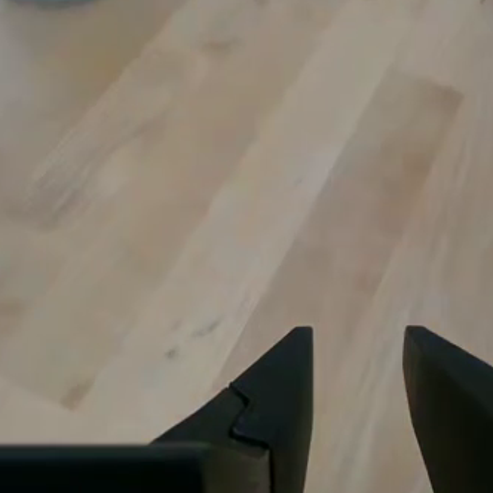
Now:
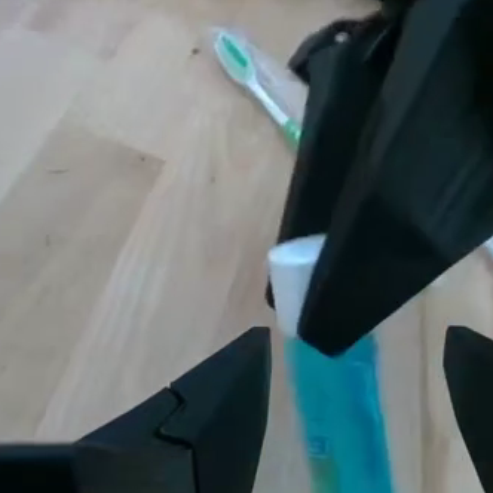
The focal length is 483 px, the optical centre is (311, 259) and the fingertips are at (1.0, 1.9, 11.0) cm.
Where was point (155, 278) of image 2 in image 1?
[455, 186]
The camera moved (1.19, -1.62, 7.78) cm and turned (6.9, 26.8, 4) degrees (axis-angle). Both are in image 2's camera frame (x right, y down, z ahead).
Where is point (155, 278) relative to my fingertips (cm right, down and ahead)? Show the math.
In image 1: (455, 186)
Lens distortion: small
Corrected for the turn = (455, 186) rotated by (-6.9, -26.8, -4) degrees = (220, 245)
Parallax in x = 220 - 155 = 65 px
Pixels from centre = 220 - 311 = -91 px
Depth = (focal length * move right - pixels from centre * move ahead) / parallax = (483 * 1.19 - (-91) * 7.78) / 65 = (574.77 - (-707.98)) / 65 = 1282.75 / 65 = 19.7 cm
Right of the camera = (x - centre x) * depth / focal length = (155 - 311) * 19.7 / 483 = -6.4 cm
Down from the camera = (y - centre y) * depth / focal length = (278 - 259) * 19.7 / 483 = 0.8 cm
Offset = (right, down, depth) - fingertips = (-6.4, 0.8, 19.7) - (1.0, 1.9, 11.0) = (-7.4, -1.1, 8.7) cm
Between the fingers? no
